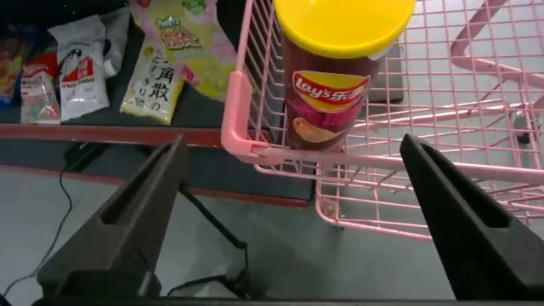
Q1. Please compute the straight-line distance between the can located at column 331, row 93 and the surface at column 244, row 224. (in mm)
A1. around 877mm

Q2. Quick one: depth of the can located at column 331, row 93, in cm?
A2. around 17.2cm

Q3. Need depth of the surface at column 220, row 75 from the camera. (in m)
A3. around 0.450m

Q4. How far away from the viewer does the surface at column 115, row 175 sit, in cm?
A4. around 107.4cm

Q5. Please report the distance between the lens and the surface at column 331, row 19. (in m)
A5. around 0.132m

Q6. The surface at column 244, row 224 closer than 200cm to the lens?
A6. yes

